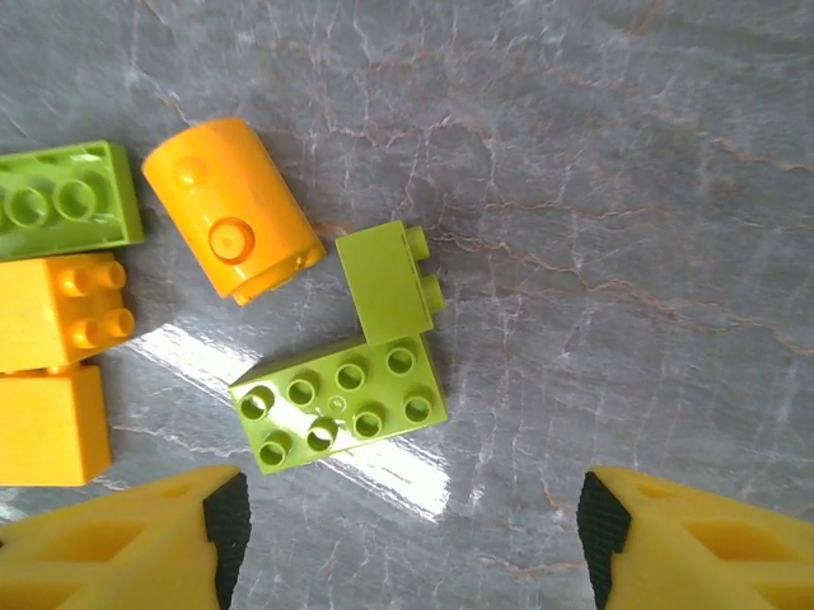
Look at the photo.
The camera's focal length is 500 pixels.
Input: From the camera's view, which side of the small green brick at (384, 284) faces away from the orange cylinder at (232, 207), right or left, so a sideways reach there won't hit the orange cylinder at (232, 207)?
Output: right
Input: Which would be the incorrect pick if the instruction was 'take the one on the right in this view', the small green brick at (384, 284) or the orange cylinder at (232, 207)?
Output: the orange cylinder
